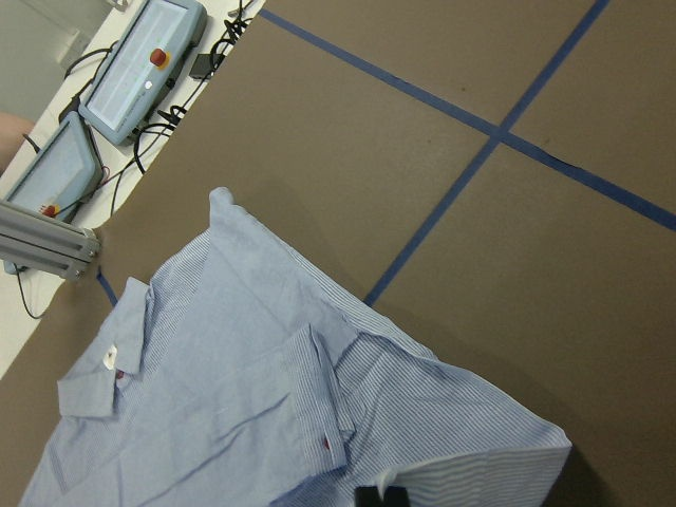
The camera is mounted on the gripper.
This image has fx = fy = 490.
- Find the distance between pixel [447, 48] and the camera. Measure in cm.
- The depth is 46.1 cm.
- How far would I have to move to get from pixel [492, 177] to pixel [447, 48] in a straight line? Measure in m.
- Around 0.151 m, point to point.
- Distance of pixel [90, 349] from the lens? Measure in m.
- Roughly 0.603 m.
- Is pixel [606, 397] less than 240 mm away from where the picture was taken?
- nope
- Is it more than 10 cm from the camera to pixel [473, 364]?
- yep
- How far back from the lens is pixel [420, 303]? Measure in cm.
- The camera is 39.2 cm from pixel [420, 303].
